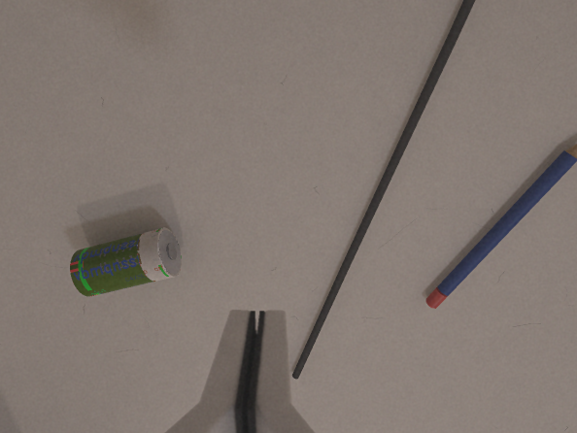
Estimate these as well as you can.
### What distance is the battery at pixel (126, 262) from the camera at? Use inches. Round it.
9 in

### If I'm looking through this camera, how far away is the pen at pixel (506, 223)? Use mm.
224 mm

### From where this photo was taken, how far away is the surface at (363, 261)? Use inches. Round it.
10 in

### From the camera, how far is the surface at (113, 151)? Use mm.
226 mm

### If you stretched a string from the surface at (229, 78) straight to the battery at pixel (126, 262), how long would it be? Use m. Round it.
0.10 m

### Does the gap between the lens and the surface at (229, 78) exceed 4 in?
yes

